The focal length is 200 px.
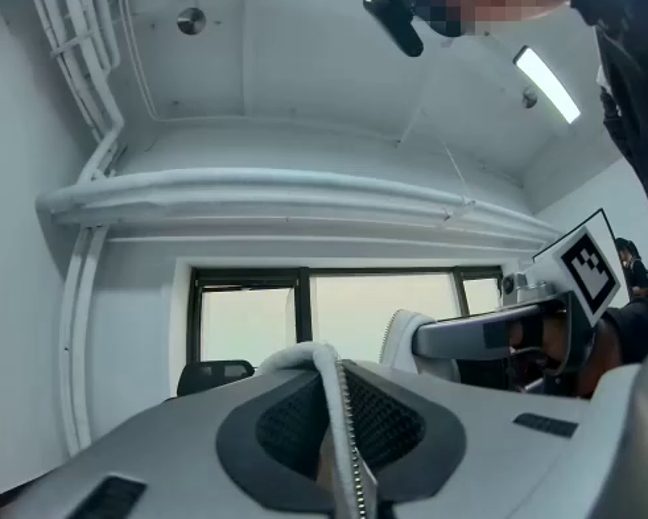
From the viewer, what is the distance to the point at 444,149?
2.10 metres

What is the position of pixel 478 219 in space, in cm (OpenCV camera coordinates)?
(132.1, -35.4, 142.8)

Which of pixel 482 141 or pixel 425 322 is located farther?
pixel 482 141

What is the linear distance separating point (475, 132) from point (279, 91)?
2327mm

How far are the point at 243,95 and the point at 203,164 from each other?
82.6cm

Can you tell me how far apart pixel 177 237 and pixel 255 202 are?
720 millimetres

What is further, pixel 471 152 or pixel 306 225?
pixel 471 152

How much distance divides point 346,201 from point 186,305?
1405 millimetres

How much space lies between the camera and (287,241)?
142.5 cm

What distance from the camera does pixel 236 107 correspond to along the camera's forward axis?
163.8 cm

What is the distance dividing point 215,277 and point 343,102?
6.705 ft

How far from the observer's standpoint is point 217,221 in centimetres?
129.7

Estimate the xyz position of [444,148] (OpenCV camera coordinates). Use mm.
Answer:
(1495, -1419, 2092)

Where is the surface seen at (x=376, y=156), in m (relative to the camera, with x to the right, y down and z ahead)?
(0.508, -1.016, 1.794)

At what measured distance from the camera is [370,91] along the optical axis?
1601 mm

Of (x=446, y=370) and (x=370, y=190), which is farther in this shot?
(x=370, y=190)

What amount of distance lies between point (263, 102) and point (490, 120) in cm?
259.7

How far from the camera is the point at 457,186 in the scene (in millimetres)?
1901

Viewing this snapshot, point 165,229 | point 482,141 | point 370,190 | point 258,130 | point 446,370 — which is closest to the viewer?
point 446,370

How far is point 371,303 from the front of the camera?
170.1cm

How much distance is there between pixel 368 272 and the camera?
5.778 feet

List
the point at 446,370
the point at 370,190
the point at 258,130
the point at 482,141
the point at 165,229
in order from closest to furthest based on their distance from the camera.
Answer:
the point at 446,370, the point at 370,190, the point at 165,229, the point at 258,130, the point at 482,141

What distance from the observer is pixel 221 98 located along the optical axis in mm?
1513
